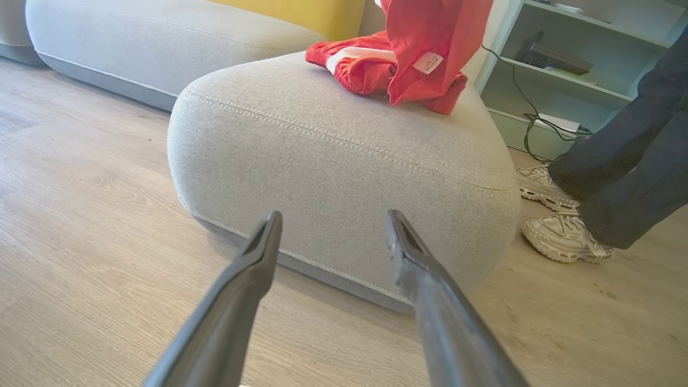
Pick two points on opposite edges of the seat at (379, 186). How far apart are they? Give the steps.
Physical size ≈ 54.1 cm
Edge pixels: (167, 144), (518, 215)
Size in the image = √((518 - 167)² + (215 - 144)²) = 358 px
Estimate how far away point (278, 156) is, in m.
0.373
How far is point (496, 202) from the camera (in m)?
0.330
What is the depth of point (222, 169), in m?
0.405
